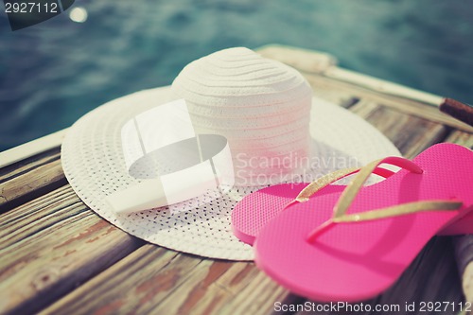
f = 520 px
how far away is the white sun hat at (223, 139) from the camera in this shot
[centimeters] Approximately 57.5 cm.
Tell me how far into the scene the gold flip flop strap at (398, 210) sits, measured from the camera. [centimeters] Approximately 46.8 cm.
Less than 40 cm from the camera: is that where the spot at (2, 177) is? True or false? False.
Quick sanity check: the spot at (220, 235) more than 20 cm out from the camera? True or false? True.
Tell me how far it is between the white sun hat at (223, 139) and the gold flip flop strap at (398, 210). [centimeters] Approximately 20.5 cm.
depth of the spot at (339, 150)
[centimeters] Approximately 67.1 cm.
